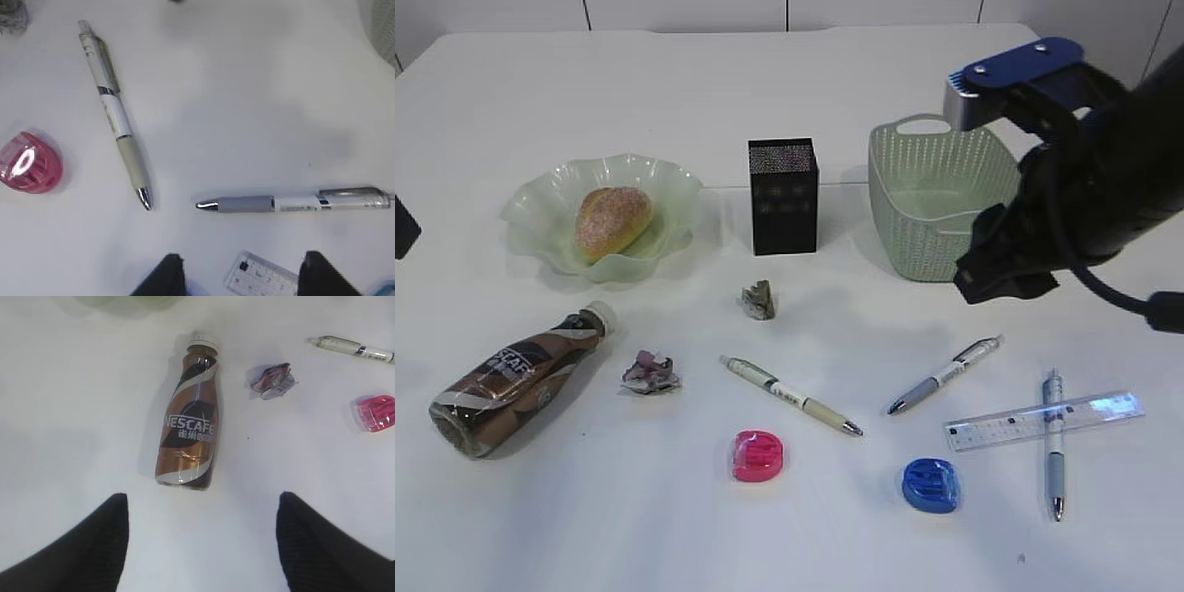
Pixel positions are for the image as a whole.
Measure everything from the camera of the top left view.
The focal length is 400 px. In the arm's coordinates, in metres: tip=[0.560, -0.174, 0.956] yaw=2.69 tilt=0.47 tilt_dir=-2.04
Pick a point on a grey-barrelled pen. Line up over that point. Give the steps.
Grey-barrelled pen: pixel (299, 201)
Spot straight below the gripper: (234, 226)
Gap right in the image ~ 0.047 m
Gap up in the image ~ 0.017 m
Image right, in the arm's axes = (cos(yaw), sin(yaw)) = (cos(2.69), sin(2.69)) = (-0.900, 0.436)
Image up, in the arm's axes = (-sin(yaw), cos(yaw)) = (-0.436, -0.900)
Move = gap right * image right + gap up * image up = 0.047 * (-0.900, 0.436) + 0.017 * (-0.436, -0.900) = (-0.050, 0.005) m
New position = tip + move = (0.560, -0.174) + (-0.050, 0.005) = (0.510, -0.169) m
Length of the move = sqrt((-0.050)**2 + 0.005**2) = 0.050 m
Lined up before the move (within 0.02 m)? 0.050 >= 0.02, so no
